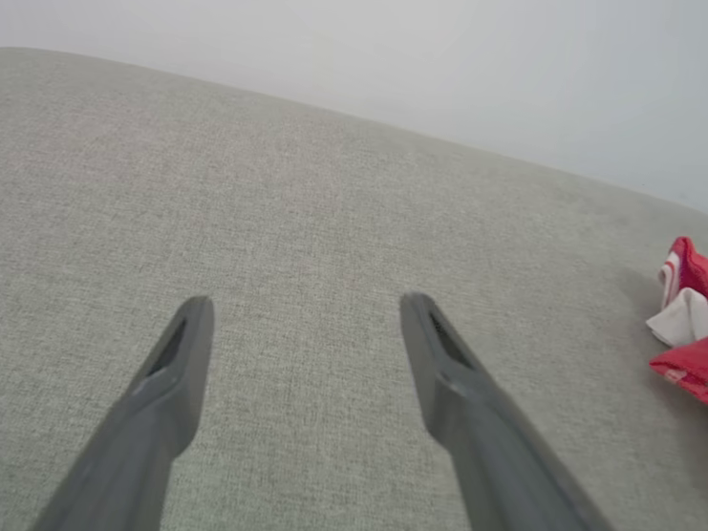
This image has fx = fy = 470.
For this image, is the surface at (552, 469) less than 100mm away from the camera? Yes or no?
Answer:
yes
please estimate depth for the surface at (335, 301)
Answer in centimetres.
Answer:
24.0
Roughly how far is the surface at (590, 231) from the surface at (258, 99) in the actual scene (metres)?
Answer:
0.299
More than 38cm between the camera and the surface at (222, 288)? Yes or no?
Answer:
no
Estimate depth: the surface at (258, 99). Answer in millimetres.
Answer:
420
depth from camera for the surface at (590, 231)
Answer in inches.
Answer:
14.6
